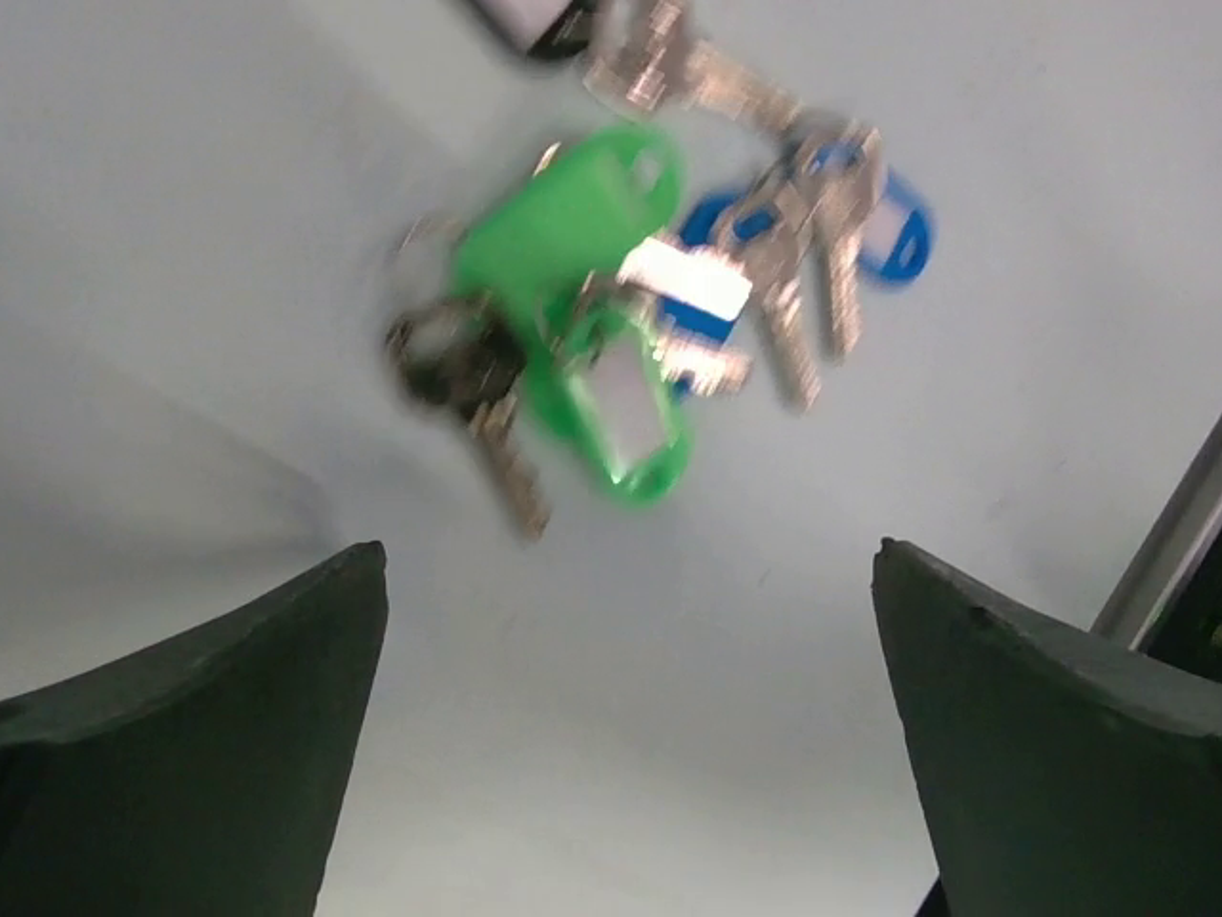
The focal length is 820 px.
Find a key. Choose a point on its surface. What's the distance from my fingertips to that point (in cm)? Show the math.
Where the fingertips would meet: at (630, 565), depth ≈ 14.9 cm
Key: at (839, 172), depth ≈ 18.3 cm
Forward = object depth - fingertip depth = 18.3 - 14.9 = 3.4 cm
Right of the fingertips ≈ 4.6 cm
Down from the fingertips ≈ -8.3 cm
Distance = √(forward² + right² + down²) = √(3.4² + 4.6² + (-8.3)²) = 10.1 cm
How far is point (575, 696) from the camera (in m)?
0.186
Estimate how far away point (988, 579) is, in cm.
25.2
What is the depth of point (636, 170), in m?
0.158
